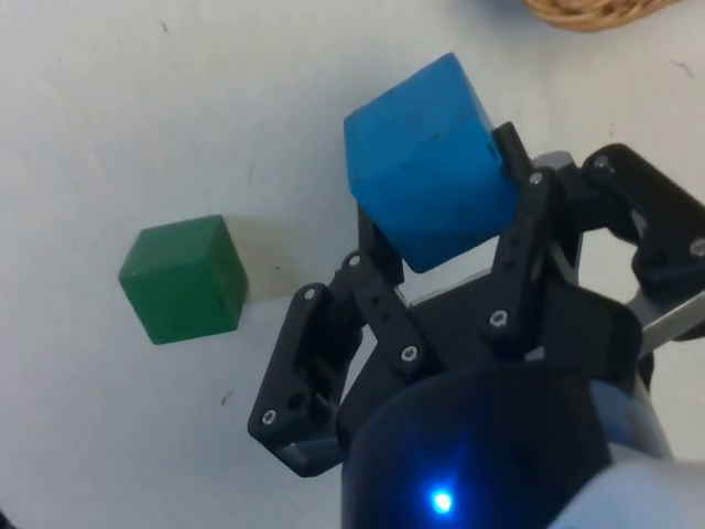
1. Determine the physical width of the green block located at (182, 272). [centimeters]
6.9
